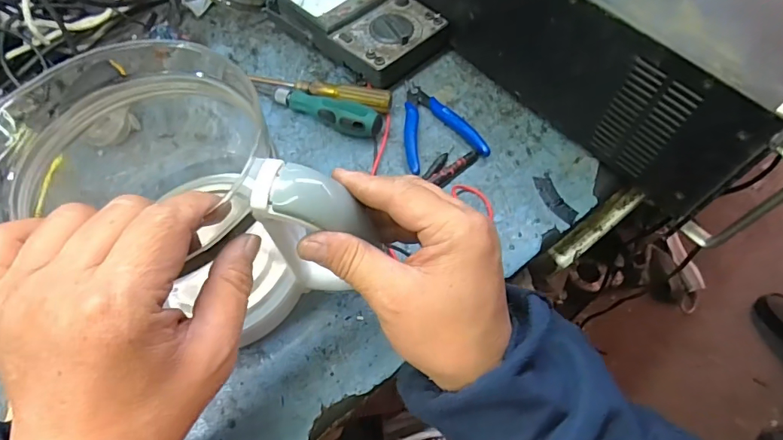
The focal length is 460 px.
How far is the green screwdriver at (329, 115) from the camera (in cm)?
46.7
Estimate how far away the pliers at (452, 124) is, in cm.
47.3
